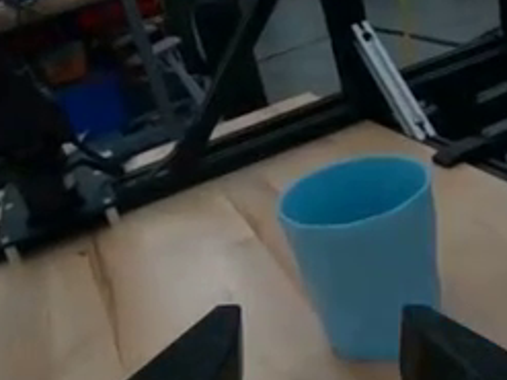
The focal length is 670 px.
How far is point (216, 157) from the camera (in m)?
0.74
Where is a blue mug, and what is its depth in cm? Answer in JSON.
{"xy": [374, 241], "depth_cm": 34.4}
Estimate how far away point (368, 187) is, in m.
0.41
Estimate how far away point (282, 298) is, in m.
0.48
